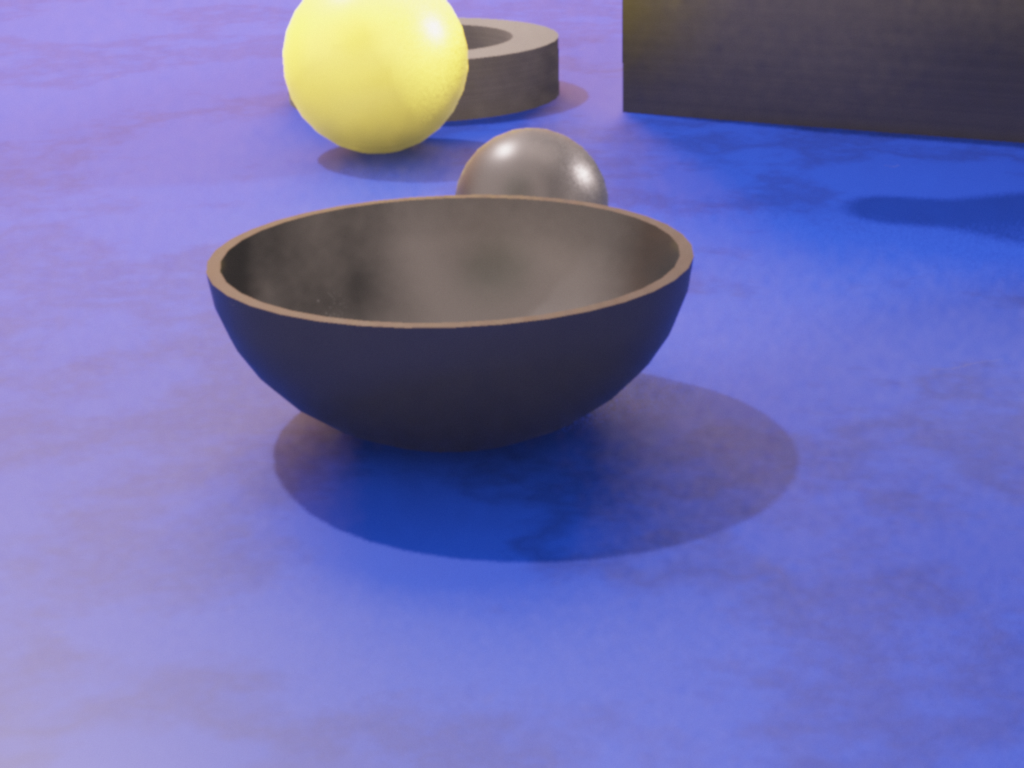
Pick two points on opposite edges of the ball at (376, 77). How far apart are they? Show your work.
Actual size ~ 6.4 cm
Endpoints: (285, 77), (465, 77)
Size in the image = 465 - 285 = 180 px
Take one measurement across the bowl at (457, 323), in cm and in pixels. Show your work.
Actual size ~ 9.5 cm
Endpoints: (222, 323), (674, 323)
Size in the image = 674 - 222 = 452 px
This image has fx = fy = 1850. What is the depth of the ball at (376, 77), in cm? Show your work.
Depth = focal length * actual size / size in the image = 1850 * 6.4 / 180 = 65.8 cm
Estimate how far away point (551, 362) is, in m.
0.367
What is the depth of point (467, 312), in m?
0.452
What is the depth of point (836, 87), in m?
0.695
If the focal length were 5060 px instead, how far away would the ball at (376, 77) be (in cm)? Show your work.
Depth = focal length * actual size / size in the image = 5060 * 6.4 / 180 = 179.9 cm
